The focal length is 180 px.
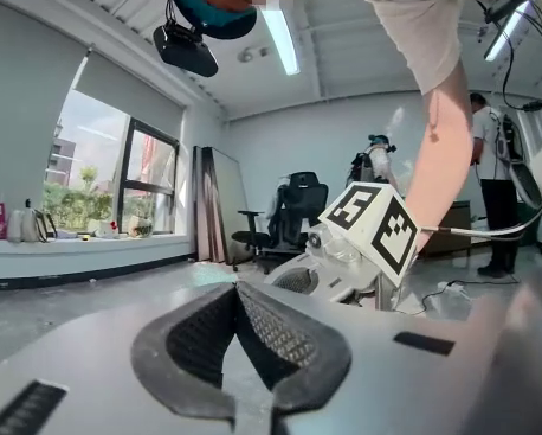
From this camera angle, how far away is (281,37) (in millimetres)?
1572

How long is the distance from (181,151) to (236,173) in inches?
44.13

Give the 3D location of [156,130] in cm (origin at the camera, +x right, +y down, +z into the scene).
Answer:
(-174.5, -134.1, 220.2)

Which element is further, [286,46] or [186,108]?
[186,108]

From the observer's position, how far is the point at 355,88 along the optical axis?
2.94m

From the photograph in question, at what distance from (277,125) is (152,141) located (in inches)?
95.34

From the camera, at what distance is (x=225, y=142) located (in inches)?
143.11

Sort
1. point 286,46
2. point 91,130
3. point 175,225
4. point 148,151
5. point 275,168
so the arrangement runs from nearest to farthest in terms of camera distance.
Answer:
point 91,130 < point 286,46 < point 148,151 < point 175,225 < point 275,168

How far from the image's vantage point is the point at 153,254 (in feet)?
6.59

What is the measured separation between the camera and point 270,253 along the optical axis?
2578 mm

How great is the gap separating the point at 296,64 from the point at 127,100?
244.9 cm

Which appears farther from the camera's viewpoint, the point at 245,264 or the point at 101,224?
the point at 245,264

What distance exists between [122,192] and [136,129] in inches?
37.23

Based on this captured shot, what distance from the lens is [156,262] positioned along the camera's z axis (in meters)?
2.06

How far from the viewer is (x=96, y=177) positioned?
1.44m

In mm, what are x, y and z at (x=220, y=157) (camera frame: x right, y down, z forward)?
(-870, -1067, 2931)

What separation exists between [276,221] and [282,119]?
226.3 cm

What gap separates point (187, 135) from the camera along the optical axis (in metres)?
2.66

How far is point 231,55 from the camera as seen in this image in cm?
206.9

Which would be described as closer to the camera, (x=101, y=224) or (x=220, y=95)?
(x=101, y=224)

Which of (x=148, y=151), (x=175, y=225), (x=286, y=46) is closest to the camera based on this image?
(x=286, y=46)

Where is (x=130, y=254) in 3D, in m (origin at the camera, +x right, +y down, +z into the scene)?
(-1.602, 0.475, 1.679)

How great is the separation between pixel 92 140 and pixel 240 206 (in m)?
2.50
